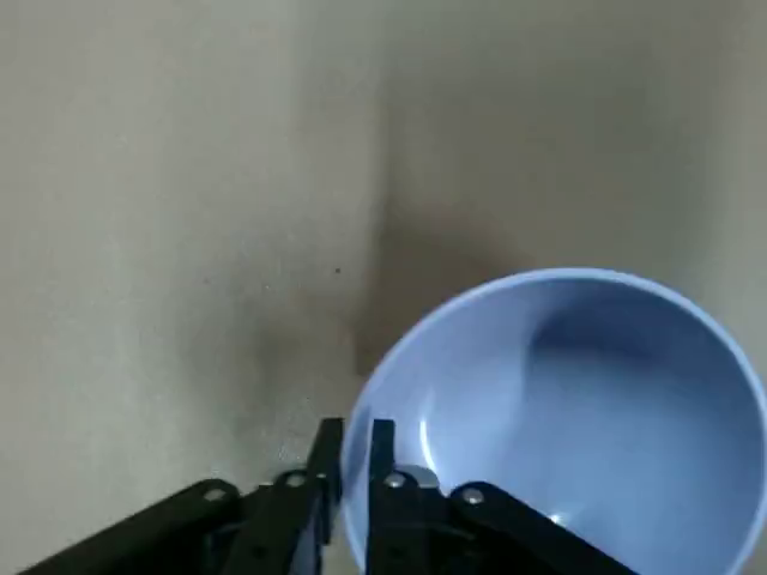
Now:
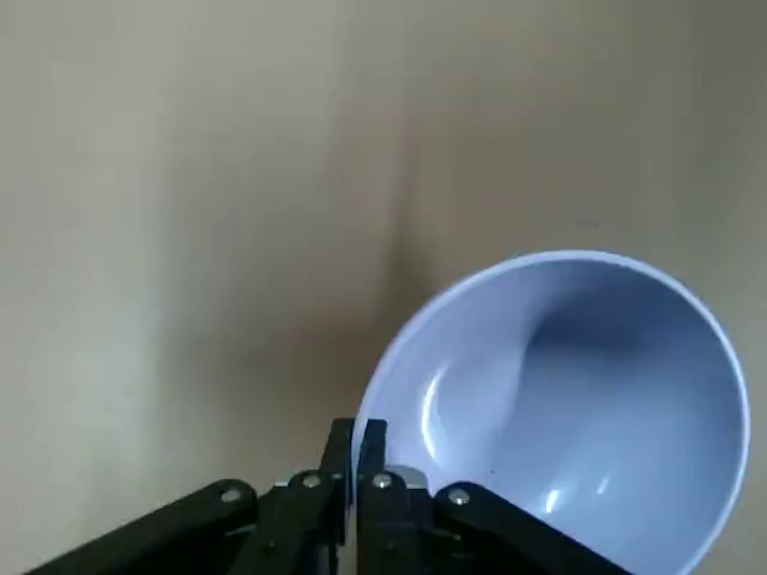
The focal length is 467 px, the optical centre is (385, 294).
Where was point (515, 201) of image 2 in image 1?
out of view
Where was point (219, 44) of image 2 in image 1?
out of view
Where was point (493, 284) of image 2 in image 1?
moved
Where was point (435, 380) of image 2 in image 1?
moved
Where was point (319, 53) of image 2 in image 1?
out of view
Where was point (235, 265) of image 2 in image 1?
[633, 247]
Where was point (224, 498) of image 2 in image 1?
on the gripper
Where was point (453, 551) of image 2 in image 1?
on the gripper
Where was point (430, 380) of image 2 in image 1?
moved
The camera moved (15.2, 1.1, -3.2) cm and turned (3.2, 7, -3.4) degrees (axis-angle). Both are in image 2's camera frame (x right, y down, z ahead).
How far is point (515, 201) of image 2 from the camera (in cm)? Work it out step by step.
In image 1: out of view, so can't triangulate
Estimated depth ≈ 24.8 cm
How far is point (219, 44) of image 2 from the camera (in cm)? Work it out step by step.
In image 1: out of view, so can't triangulate
Estimated depth ≈ 21.9 cm
